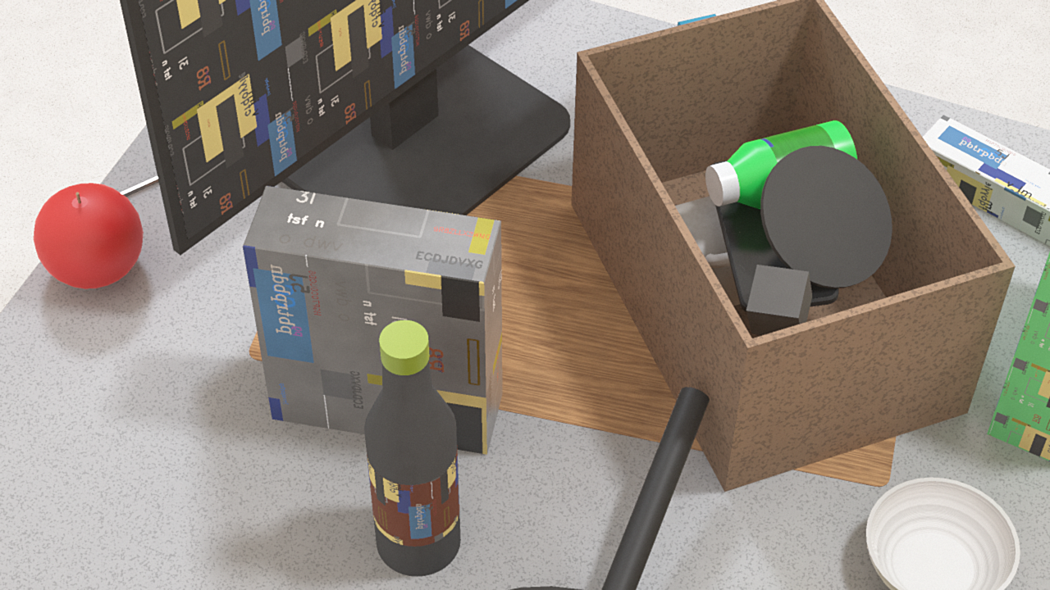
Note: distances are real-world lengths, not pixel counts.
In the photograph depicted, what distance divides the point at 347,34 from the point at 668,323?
32.3 centimetres

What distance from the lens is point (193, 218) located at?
1363 mm

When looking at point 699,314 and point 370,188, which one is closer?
point 699,314

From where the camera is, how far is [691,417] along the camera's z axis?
1.29 m

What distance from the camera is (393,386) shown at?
1.15 meters

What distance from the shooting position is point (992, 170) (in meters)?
1.49

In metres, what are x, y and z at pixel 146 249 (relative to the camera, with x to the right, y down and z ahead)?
(-0.304, -0.037, 1.484)

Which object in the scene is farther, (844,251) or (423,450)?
(844,251)

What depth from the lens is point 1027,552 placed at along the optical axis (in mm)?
1308

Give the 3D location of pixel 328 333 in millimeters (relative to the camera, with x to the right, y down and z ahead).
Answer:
(-136, 27, 1281)

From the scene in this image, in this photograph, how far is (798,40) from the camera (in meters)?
1.46

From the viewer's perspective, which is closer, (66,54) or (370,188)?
(370,188)

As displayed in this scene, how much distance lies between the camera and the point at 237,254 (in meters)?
1.48

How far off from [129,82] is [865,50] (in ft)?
3.61

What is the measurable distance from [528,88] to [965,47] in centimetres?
138.7

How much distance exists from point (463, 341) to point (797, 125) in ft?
1.36

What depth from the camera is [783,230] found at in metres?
1.30
